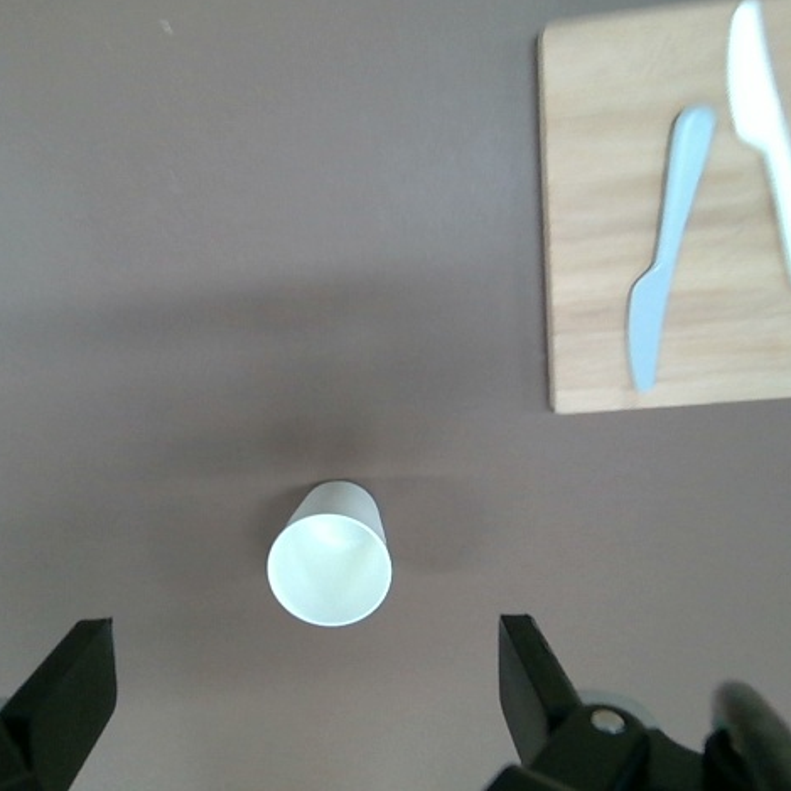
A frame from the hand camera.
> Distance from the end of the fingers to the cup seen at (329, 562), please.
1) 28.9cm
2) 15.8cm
1) 28.9cm
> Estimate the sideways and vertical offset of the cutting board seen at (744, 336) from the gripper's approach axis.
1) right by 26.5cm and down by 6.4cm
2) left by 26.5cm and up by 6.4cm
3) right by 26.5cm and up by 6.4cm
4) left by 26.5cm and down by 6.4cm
3) right by 26.5cm and up by 6.4cm
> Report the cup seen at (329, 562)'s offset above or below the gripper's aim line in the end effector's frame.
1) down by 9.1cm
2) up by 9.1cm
1) down by 9.1cm
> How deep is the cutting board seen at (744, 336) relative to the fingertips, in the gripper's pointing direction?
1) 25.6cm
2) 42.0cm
1) 25.6cm
